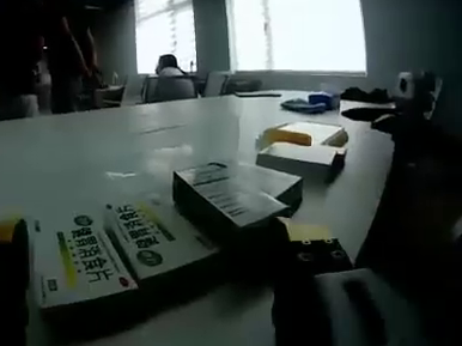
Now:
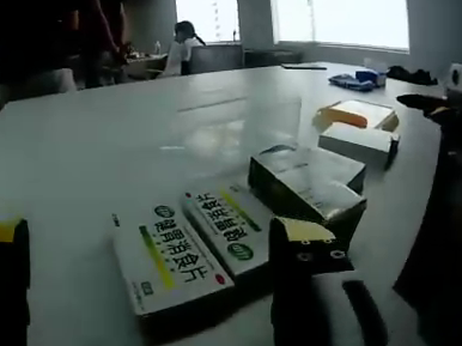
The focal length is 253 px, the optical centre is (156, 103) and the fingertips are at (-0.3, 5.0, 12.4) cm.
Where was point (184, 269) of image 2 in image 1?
[90, 271]
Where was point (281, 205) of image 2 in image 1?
[198, 215]
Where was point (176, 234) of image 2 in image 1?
[90, 240]
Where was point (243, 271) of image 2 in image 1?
[149, 275]
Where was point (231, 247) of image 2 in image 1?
[141, 253]
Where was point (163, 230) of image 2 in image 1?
[78, 236]
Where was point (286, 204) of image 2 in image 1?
[203, 213]
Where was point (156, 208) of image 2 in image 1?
[76, 218]
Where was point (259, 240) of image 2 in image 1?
[171, 247]
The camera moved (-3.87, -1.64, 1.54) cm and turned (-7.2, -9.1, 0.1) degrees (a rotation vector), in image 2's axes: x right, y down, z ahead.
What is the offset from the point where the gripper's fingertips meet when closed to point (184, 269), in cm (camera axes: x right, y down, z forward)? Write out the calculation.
Same point in image 1: (90, 271)
Lens distortion: too large to triangulate
Depth ≈ 14.0 cm
Right of the camera ≈ 1.9 cm
Down from the camera ≈ 10.9 cm
From the fingertips = (right, down, depth) - fingertips = (1.9, 10.9, 14.0) - (-0.3, 5.0, 12.4) = (2.2, 5.9, 1.6) cm
If I closed now, would that point be between the fingertips? no
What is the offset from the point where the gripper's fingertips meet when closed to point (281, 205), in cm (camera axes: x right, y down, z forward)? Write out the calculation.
Same point in image 1: (198, 215)
Lens distortion: too large to triangulate
Depth ≈ 18.4 cm
Right of the camera ≈ 10.7 cm
Down from the camera ≈ 8.7 cm
From the fingertips = (right, down, depth) - fingertips = (10.7, 8.7, 18.4) - (-0.3, 5.0, 12.4) = (11.0, 3.7, 6.0) cm
If I closed now, would that point be between the fingertips? no
